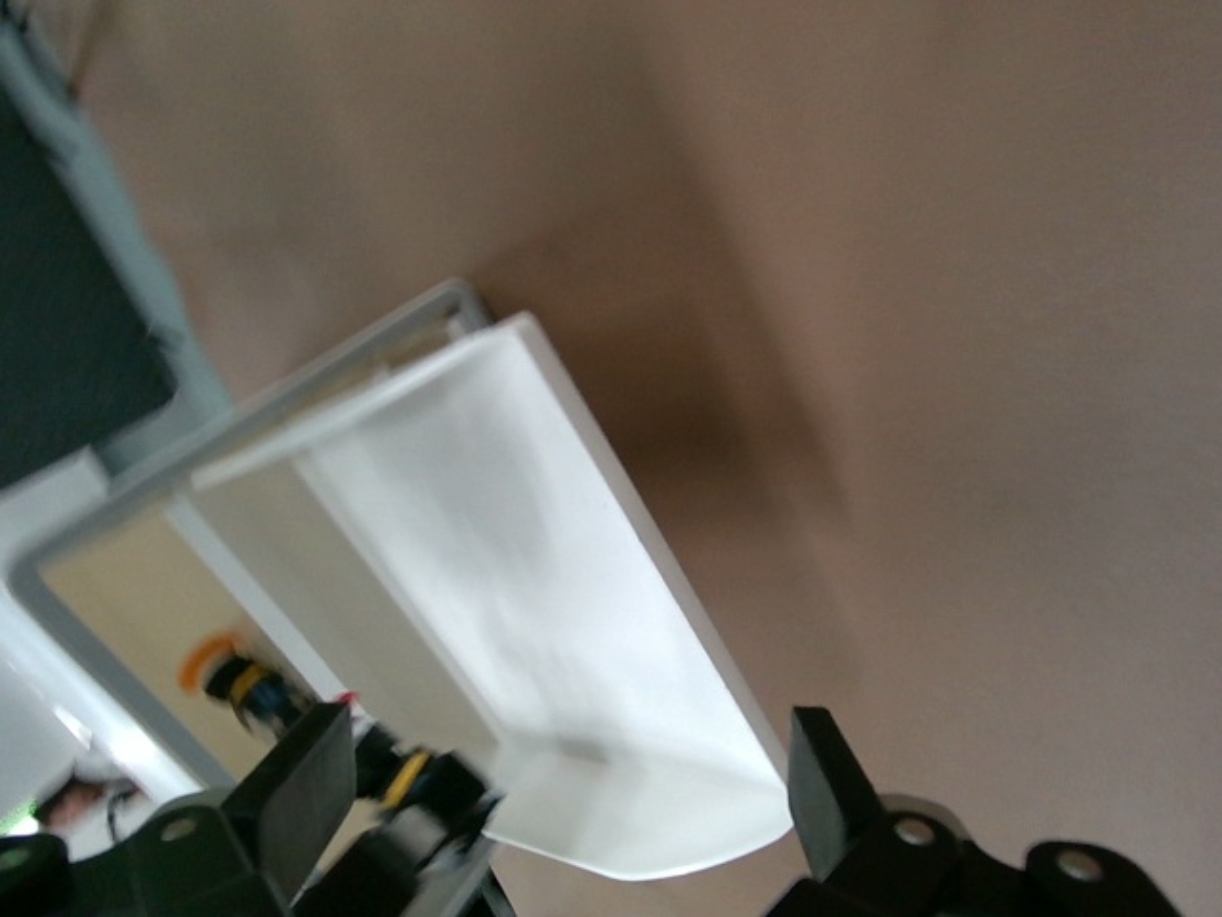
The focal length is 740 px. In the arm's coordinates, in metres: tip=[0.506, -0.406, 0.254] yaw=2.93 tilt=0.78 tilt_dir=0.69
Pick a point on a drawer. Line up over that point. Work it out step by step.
Drawer: pixel (650, 805)
Spot straight below the gripper: (886, 296)
Gap right in the picture ≈ -0.029 m
Gap up in the picture ≈ -0.222 m
Picture right, in the arm's axes = (cos(yaw), sin(yaw)) = (cos(2.93), sin(2.93)) = (-0.978, 0.210)
Picture up, in the arm's axes = (-sin(yaw), cos(yaw)) = (-0.210, -0.978)
Move = gap right · picture right + gap up · picture up = -0.029 · (-0.978, 0.210) + (-0.222) · (-0.210, -0.978) = (0.075, 0.211) m
New position = tip + move = (0.506, -0.406) + (0.075, 0.211) = (0.581, -0.195) m
Length of the move = √(0.075² + 0.211²) = 0.224 m
Lined up before moving (within 0.02 m)? 0.224 ≥ 0.02, so no
